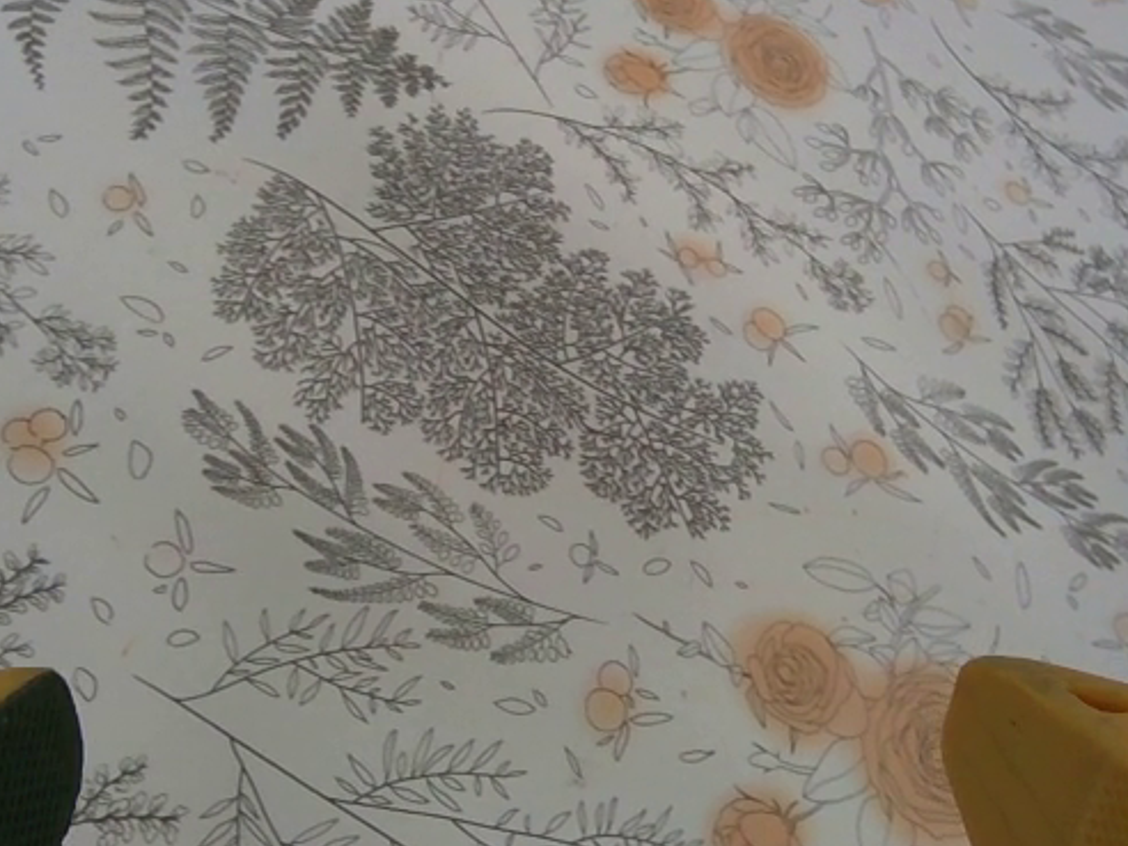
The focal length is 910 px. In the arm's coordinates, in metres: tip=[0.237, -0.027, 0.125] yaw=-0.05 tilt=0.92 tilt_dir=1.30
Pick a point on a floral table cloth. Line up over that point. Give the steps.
Floral table cloth: at (507, 338)
Spot straight below the gripper: (360, 761)
Offset right in the image: about 0.033 m
Offset up in the image: about 0.105 m
Image right, in the arm's axes = (cos(yaw), sin(yaw)) = (cos(-0.05), sin(-0.05)) = (0.999, -0.050)
Image up, in the arm's axes = (-sin(yaw), cos(yaw)) = (0.050, 0.999)
Move = offset right * image right + offset up * image up = 0.033 * (0.999, -0.050) + 0.105 * (0.050, 0.999) = (0.038, 0.103) m
Goal = tip + move = (0.237, -0.027) + (0.038, 0.103) = (0.275, 0.076) m
Distance to move = sqrt(0.038^2 + 0.103^2) = 0.110 m
Lined up to begin with (within 0.02 m)? 0.110 >= 0.02, so no
